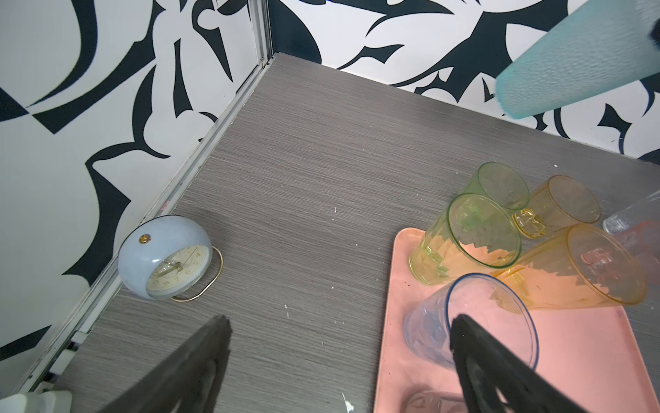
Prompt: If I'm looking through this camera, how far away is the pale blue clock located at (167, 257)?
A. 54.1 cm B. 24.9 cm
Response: B.

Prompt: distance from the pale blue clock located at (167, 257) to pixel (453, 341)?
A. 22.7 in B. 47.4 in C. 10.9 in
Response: C.

